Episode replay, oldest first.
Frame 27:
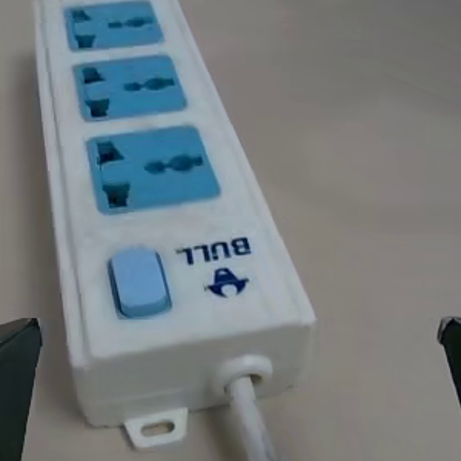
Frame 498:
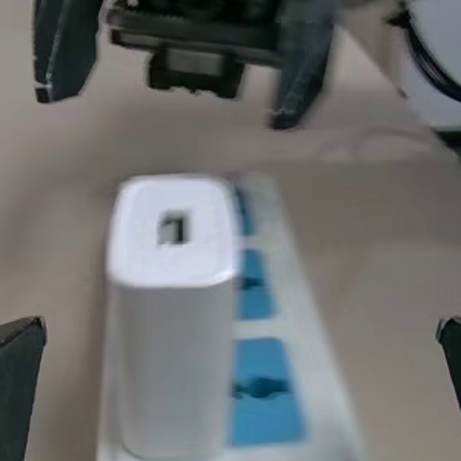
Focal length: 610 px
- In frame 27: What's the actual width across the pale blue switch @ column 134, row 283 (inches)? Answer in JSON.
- {"value_in": 0.5}
